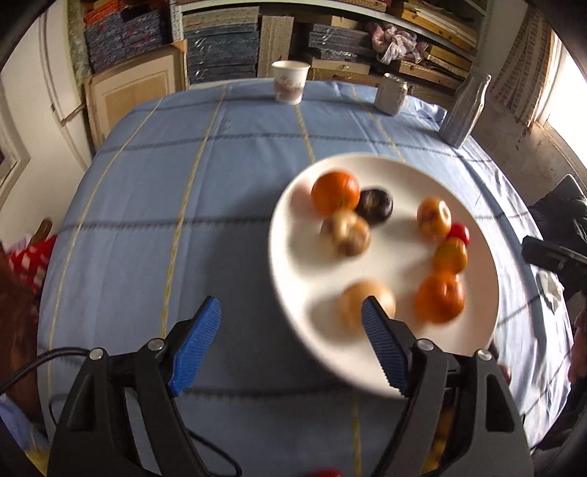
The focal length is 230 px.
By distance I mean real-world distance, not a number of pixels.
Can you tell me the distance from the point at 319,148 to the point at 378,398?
319 millimetres

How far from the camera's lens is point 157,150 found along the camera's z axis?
29.0 centimetres

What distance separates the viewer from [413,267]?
0.671 ft

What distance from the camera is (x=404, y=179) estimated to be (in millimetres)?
253

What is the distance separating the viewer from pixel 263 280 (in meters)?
0.197

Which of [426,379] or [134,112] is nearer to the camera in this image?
[426,379]

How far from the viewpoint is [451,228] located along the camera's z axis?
0.210 metres

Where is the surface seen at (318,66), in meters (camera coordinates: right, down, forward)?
(0.156, -0.973, 0.972)

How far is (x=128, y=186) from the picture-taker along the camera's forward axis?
24.3 centimetres

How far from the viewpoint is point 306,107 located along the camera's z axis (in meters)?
0.394

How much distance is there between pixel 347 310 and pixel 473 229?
0.206 metres

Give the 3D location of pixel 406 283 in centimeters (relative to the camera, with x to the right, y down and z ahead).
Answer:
(11.2, 4.0, 19.5)

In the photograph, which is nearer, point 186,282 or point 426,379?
point 426,379

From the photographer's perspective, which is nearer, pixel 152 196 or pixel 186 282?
pixel 186 282

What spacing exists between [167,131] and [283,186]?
255 millimetres

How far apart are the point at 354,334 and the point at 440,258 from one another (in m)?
0.116

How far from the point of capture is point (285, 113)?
37.0 cm
